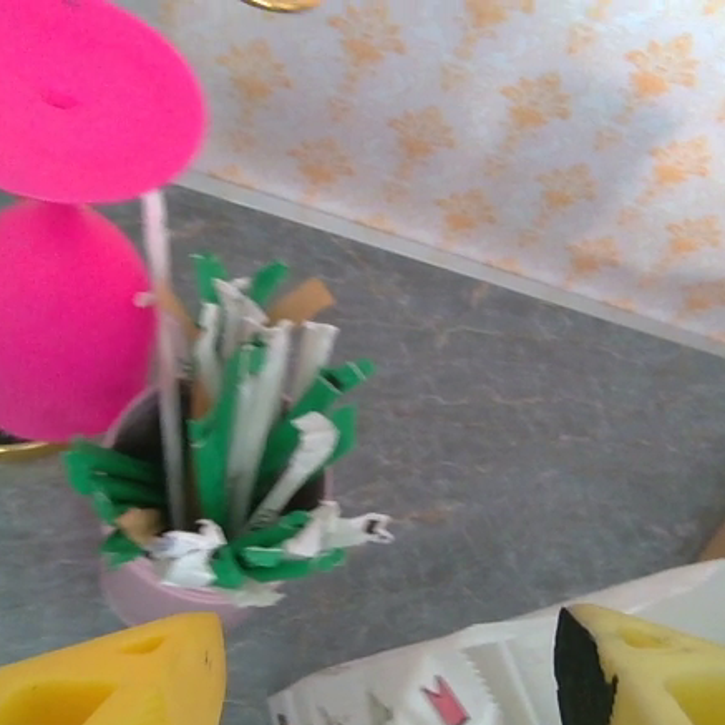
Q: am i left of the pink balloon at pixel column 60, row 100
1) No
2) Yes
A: 1)
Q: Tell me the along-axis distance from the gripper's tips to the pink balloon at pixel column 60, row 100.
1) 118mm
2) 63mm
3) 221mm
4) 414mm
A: 1)
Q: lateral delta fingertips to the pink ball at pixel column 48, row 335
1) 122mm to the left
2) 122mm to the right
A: 1)
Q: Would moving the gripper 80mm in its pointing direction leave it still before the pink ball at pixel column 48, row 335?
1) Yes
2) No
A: 1)
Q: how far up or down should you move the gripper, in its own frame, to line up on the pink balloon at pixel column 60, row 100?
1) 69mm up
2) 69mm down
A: 1)
